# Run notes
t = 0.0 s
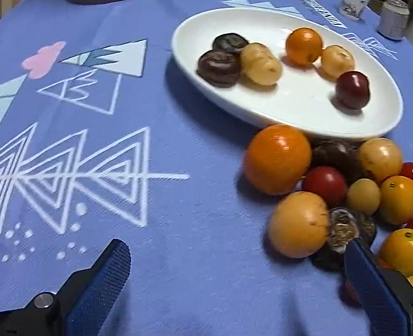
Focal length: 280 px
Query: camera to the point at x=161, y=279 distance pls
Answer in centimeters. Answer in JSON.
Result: {"answer_cm": 15.2}
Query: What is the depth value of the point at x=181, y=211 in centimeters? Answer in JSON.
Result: {"answer_cm": 18.2}
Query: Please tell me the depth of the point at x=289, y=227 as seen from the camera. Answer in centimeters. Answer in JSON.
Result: {"answer_cm": 15.1}
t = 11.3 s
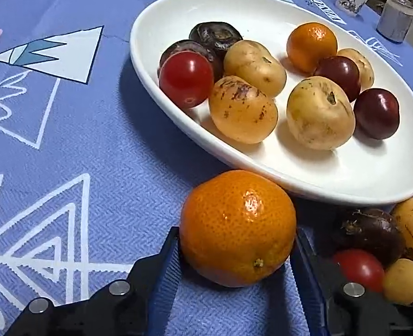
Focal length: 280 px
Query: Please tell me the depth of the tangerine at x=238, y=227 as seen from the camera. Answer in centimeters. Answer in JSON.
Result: {"answer_cm": 9.5}
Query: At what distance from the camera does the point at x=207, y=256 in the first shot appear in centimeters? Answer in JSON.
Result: {"answer_cm": 16.4}
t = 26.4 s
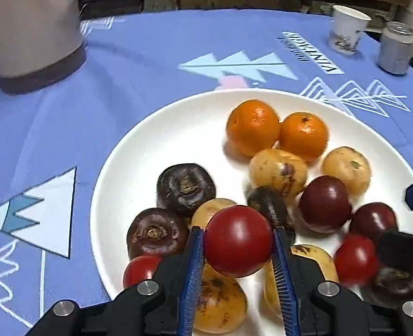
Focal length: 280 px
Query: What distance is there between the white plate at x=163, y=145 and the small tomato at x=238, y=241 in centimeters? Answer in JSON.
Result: {"answer_cm": 15.1}
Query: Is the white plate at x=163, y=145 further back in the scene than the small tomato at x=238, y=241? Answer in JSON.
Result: {"answer": true}
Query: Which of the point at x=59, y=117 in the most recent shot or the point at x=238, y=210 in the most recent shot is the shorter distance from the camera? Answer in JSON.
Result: {"answer": "point at x=238, y=210 in the most recent shot"}
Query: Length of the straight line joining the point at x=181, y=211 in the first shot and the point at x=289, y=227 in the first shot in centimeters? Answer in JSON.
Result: {"answer_cm": 7.0}
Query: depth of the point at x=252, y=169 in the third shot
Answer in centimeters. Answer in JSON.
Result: {"answer_cm": 19.8}
